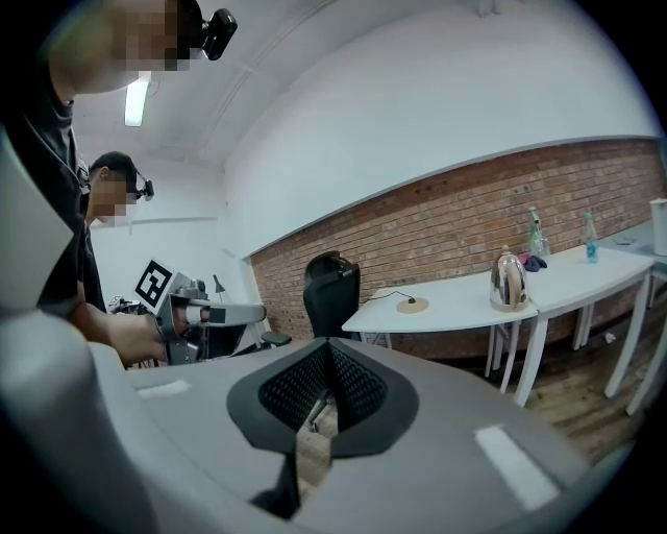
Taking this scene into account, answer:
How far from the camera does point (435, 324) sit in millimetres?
514

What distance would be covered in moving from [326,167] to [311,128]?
47.4cm

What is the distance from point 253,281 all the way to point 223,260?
566 millimetres

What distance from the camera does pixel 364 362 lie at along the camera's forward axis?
0.227ft

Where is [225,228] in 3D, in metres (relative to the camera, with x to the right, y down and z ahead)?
(-1.704, -0.514, 2.212)

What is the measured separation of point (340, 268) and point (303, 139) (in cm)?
129.6

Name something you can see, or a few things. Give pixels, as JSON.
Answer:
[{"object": "kettle", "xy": [508, 282]}]

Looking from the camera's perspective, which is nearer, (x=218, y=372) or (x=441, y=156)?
(x=218, y=372)

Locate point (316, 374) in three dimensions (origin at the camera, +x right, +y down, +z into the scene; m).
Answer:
(-0.010, 0.071, 0.085)

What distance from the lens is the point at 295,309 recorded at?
1.877m

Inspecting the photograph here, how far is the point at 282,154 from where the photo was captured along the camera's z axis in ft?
4.676

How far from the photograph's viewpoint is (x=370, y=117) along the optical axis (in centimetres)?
90.7

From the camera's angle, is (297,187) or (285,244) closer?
(297,187)

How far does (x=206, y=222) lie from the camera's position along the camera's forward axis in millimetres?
1999

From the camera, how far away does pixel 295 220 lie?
1448 mm

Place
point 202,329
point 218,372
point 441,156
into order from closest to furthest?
point 218,372 < point 202,329 < point 441,156

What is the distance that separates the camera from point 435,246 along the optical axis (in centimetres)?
96.3

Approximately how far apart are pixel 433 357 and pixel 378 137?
68.28 inches
